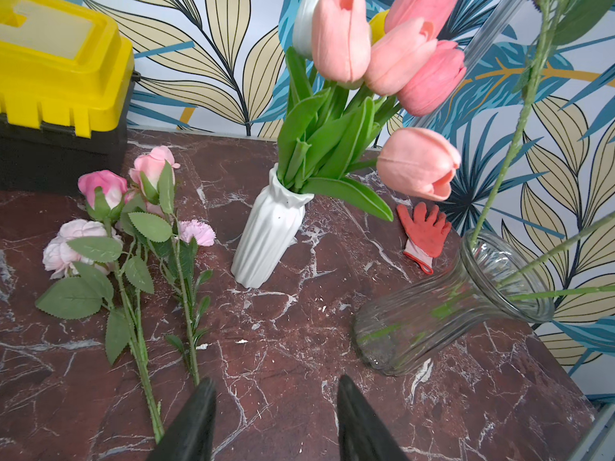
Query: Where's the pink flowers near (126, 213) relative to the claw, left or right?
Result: Left.
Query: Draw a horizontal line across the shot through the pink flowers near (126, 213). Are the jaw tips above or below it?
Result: Below.
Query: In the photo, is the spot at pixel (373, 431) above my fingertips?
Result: No.
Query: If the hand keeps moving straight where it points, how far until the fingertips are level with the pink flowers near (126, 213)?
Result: Around 9.1 in.
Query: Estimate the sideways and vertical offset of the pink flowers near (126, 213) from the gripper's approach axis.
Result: Left: 7.0 in; down: 1.3 in.
